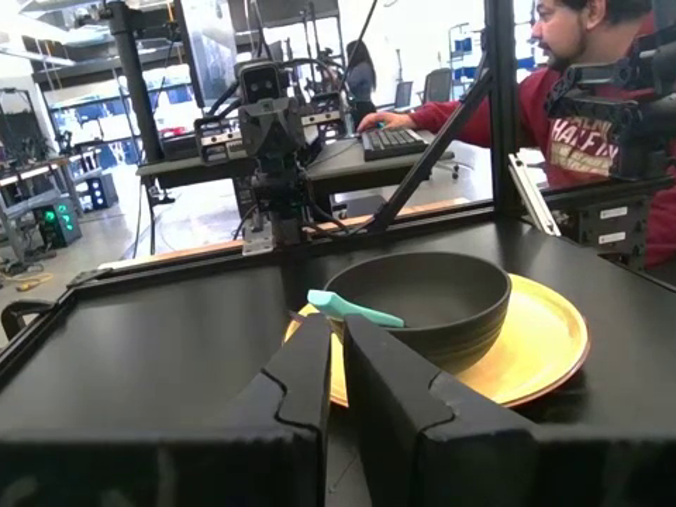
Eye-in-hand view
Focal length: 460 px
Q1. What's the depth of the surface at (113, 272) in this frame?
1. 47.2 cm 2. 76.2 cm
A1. 2

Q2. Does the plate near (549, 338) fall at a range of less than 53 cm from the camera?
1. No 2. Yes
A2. 2

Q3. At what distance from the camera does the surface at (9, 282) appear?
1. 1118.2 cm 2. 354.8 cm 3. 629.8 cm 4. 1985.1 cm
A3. 2

